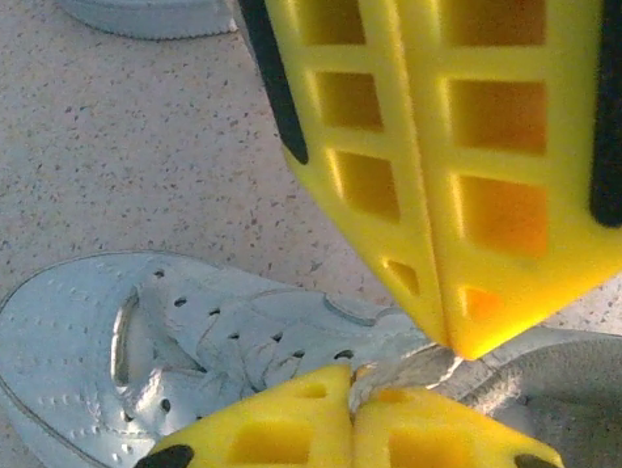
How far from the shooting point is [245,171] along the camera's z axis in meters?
0.255

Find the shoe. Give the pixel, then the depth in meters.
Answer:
(177, 344), 0.152 meters

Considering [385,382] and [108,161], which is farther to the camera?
[108,161]

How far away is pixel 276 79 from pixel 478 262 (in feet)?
0.119

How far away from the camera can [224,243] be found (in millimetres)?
243

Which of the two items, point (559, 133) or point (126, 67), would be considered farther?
point (126, 67)

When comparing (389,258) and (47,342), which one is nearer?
(389,258)

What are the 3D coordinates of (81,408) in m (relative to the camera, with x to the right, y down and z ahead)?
(-0.071, 0.054, 0.166)

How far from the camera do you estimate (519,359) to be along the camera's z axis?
114 millimetres

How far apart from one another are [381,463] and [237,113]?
0.231 meters

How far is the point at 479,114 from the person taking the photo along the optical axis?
0.052 m

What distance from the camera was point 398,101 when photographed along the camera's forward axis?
0.184ft

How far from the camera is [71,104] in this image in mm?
302

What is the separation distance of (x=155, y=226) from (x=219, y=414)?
0.636 ft

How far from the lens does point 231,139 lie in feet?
0.868

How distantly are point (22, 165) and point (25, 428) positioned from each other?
0.539 ft

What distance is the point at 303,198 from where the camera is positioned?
24.1 centimetres

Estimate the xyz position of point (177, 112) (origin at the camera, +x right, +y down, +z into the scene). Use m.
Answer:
(-0.072, -0.066, 0.280)
